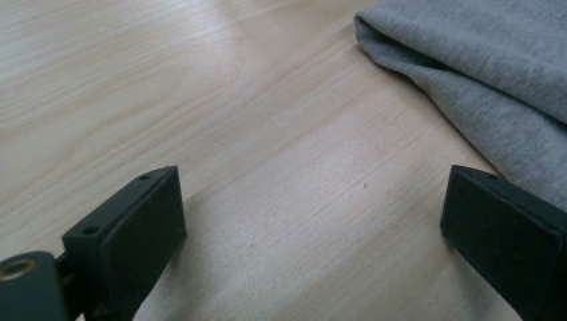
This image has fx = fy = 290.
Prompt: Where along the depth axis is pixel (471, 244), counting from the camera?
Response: Looks like 7.7 cm.

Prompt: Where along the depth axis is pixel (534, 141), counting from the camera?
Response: Looks like 10.0 cm.

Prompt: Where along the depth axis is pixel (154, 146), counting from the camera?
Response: Looks like 11.6 cm.

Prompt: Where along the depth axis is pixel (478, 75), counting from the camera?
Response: Looks like 10.6 cm.

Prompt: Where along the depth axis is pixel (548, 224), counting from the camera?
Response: Looks like 5.7 cm.

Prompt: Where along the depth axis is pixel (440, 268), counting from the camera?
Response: Looks like 9.5 cm.

